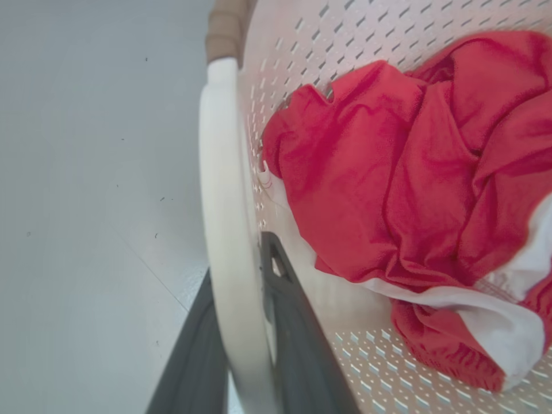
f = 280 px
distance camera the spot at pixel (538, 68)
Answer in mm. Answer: approximately 160 millimetres
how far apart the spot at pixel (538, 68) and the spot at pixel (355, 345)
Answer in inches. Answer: approximately 8.0 inches
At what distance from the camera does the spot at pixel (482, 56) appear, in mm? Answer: approximately 168 millimetres
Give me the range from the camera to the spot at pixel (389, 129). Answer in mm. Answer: approximately 190 millimetres
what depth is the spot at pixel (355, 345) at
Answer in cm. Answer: approximately 20.0 centimetres
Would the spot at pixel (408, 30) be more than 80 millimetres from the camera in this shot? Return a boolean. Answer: true
